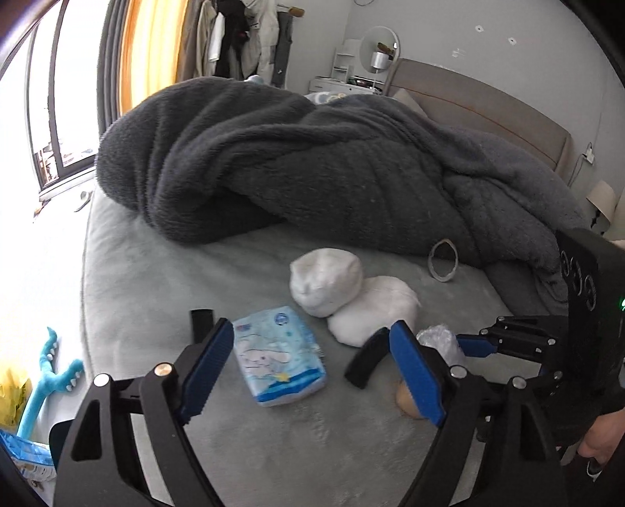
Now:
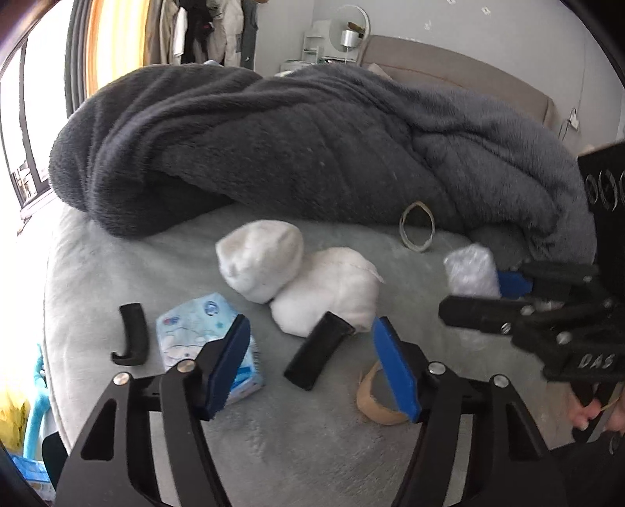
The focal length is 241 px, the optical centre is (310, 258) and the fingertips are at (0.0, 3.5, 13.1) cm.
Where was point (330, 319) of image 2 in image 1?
[385, 333]
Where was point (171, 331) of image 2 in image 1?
[245, 336]
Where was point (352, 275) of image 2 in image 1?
[400, 300]
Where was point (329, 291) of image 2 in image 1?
[381, 311]
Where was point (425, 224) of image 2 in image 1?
[449, 257]
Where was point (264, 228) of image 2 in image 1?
[334, 256]
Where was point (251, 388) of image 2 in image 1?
[318, 386]
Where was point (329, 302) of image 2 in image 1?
[381, 320]
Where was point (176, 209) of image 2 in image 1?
[232, 222]
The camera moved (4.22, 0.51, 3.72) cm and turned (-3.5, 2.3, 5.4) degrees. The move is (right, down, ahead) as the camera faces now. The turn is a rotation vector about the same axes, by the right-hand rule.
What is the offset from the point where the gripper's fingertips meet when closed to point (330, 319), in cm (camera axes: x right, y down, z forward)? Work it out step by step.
In image 1: (385, 333)
Lens distortion: too large to triangulate
Depth ≈ 13.1 cm
Right of the camera = (x − centre x) × depth / focal length = (330 − 310) × 13.1 / 241 = 1.1 cm
Down from the camera = (y − centre y) × depth / focal length = (319 − 258) × 13.1 / 241 = 3.3 cm
Offset = (right, down, depth) − fingertips = (1.1, 3.3, 13.1) − (0.0, 3.5, 13.1) = (1.1, -0.2, 0.0) cm
Is that point where the fingertips would close? yes
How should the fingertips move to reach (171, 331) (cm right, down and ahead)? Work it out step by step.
In image 1: (245, 336)
Lens distortion: too large to triangulate
Depth ≈ 13.6 cm
Right of the camera ≈ -9.3 cm
Down from the camera ≈ 4.9 cm
Offset = (right, down, depth) − fingertips = (-9.3, 4.9, 13.6) − (0.0, 3.5, 13.1) = (-9.3, 1.4, 0.5) cm
Is that point where the fingertips would close? no
